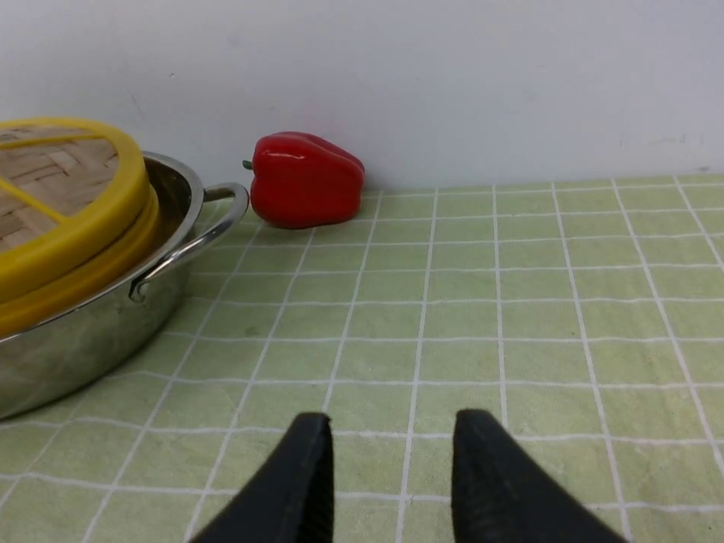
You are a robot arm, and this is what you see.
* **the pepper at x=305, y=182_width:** 7.9 cm.
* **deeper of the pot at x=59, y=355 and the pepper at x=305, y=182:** The pepper.
